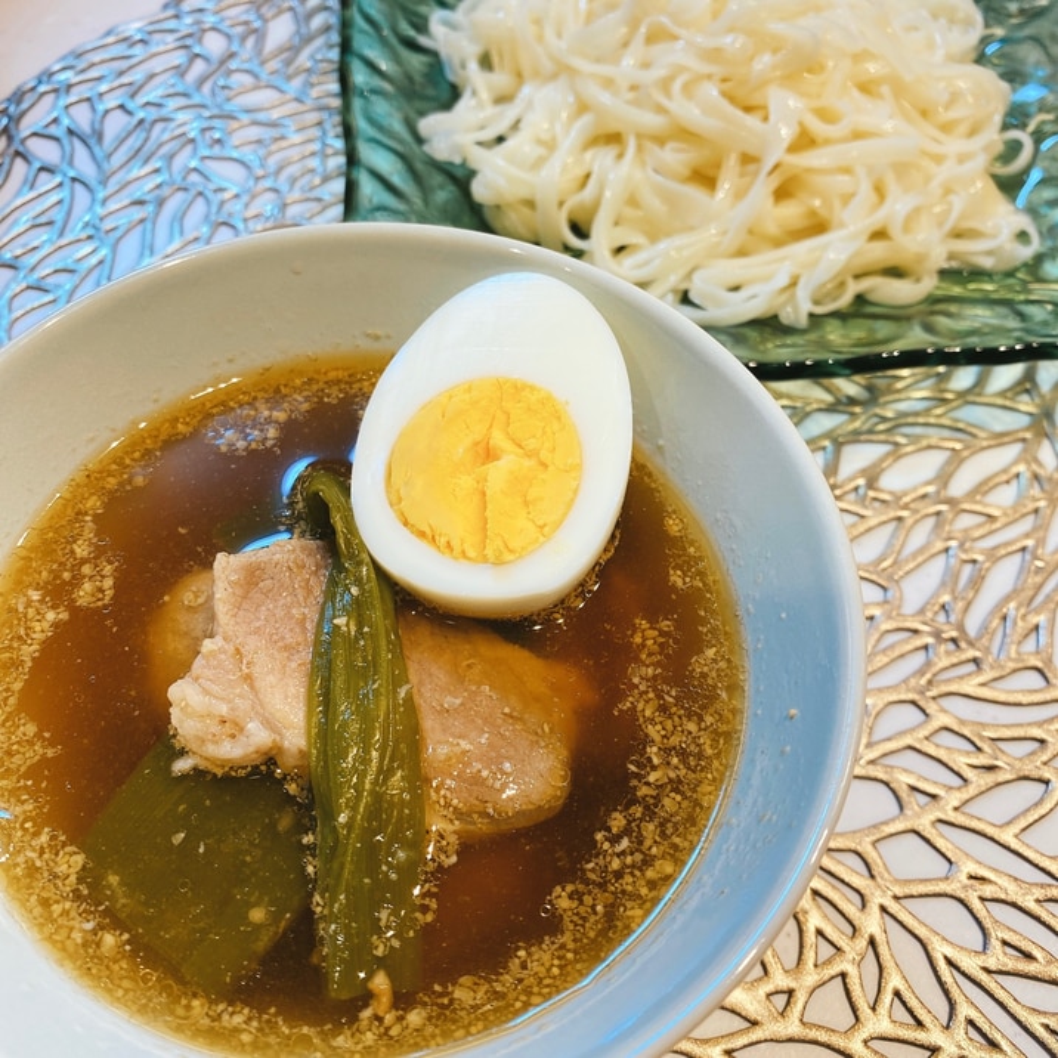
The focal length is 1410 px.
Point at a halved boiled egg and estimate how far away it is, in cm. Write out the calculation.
Location: (497, 449)
Opposite edges: (449, 609), (547, 278)
Size in pixels = sqrt((547 - 449)**2 + (609 - 278)**2) = 345 px
Physical size ~ 5.6 cm
Distance from the camera = focal length * physical size / size in pixels = 1410 * 5.6 / 345 = 22.9 cm
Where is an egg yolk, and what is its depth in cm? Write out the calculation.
Location: (486, 470)
Opposite edges: (399, 517), (572, 421)
Size in pixels = sqrt((572 - 399)**2 + (517 - 421)**2) = 198 px
Physical size ~ 3.2 cm
Distance from the camera = focal length * physical size / size in pixels = 1410 * 3.2 / 198 = 22.8 cm
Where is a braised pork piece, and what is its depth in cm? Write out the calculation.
Location: (448, 673)
Opposite edges: (155, 624), (572, 752)
Size in pixels = sqrt((572 - 155)**2 + (752 - 624)**2) = 436 px
Physical size ~ 6.8 cm
Distance from the camera = focal length * physical size / size in pixels = 1410 * 6.8 / 436 = 22.0 cm
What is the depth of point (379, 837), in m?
0.208
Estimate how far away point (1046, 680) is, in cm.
24.3
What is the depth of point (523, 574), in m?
0.223
